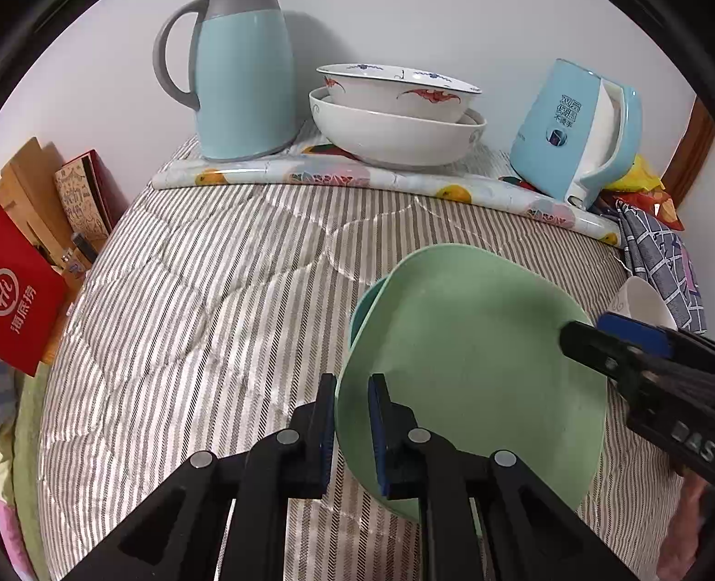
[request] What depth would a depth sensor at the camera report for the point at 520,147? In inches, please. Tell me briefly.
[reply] It's about 12.0 in away.
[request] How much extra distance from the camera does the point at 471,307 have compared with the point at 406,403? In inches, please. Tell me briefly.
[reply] Just about 1.2 in.
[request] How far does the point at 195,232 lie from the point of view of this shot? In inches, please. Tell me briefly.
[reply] Around 8.8 in.
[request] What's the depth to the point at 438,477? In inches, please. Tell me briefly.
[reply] Depth: 2.3 in.
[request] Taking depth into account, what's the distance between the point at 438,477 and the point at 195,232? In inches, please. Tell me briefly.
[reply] 10.1 in
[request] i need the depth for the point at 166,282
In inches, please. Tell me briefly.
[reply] That's 7.6 in.
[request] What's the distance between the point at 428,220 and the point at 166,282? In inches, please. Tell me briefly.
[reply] My estimate is 9.2 in.
